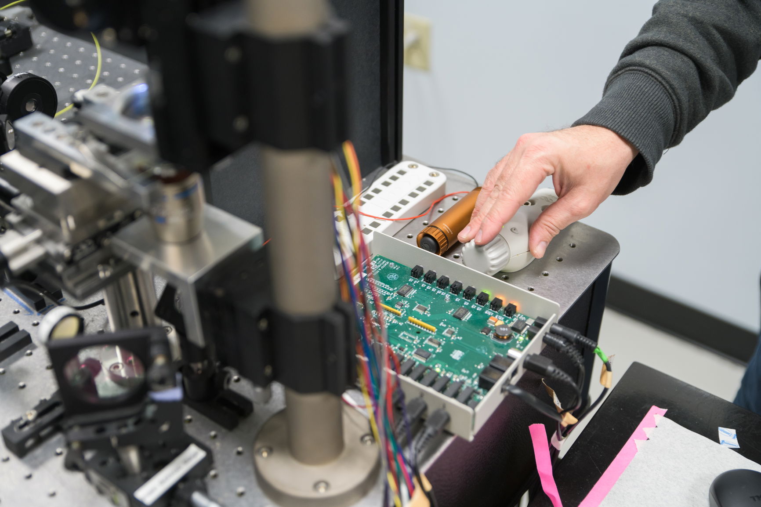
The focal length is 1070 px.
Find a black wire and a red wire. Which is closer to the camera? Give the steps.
Black wire: at (51, 295), depth ~ 93.2 cm
Red wire: at (418, 216), depth ~ 107.7 cm
Compare the depths: 93.2 < 107.7
Closer: black wire
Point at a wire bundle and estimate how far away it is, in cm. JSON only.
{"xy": [372, 338], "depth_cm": 83.7}
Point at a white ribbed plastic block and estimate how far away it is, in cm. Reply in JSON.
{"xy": [396, 199], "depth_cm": 106.9}
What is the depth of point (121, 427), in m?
0.771
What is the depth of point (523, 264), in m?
1.001
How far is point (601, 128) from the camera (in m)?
1.019
